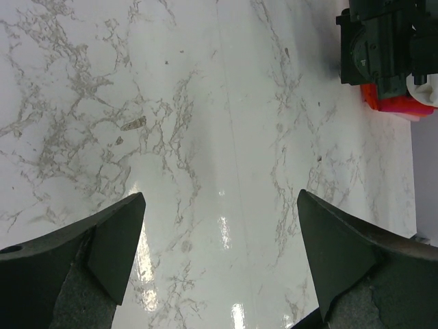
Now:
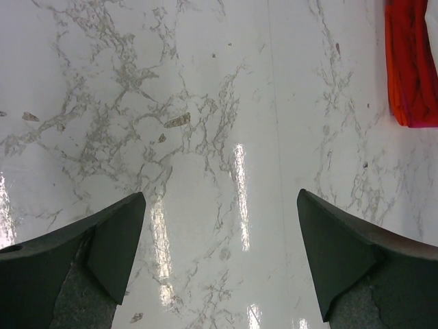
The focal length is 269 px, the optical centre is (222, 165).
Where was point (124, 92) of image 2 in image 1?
[79, 99]
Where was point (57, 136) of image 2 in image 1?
[15, 142]
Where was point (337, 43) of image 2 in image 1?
[285, 48]
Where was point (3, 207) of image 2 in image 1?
out of view
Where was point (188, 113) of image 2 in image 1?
[144, 116]
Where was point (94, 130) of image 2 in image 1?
[51, 135]
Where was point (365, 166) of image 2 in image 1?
[319, 159]
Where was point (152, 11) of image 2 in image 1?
[104, 23]
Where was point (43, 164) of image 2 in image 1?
[1, 169]
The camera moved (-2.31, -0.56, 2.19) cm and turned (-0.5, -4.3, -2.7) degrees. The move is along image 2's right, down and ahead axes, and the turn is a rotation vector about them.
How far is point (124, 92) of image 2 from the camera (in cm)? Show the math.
In image 1: (79, 99)
Lens distortion: small
With the camera's turn undone = (79, 99) rotated by (0.5, 4.3, 2.7) degrees = (107, 93)
Parallax in x = 107 − 124 = -17 px
Pixels from centre = 107 − 222 = -115 px
Depth = (focal length × move right − pixels from centre × move ahead) / parallax = (269 × (-2.31) − (-115) × 2.19) / (-17) = (-621.39 − (-251.85)) / (-17) = -369.54 / (-17) = 21.7 cm
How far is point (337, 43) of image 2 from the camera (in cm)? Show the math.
In image 1: (285, 48)
Lens distortion: small
With the camera's turn undone = (285, 48) rotated by (0.5, 4.3, 2.7) degrees = (313, 46)
Parallax in x = 313 − 337 = -24 px
Pixels from centre = 313 − 222 = 91 px
Depth = (focal length × move right − pixels from centre × move ahead) / parallax = (269 × (-2.31) − 91 × 2.19) / (-24) = (-621.39 − 199.29) / (-24) = -820.68 / (-24) = 34.2 cm
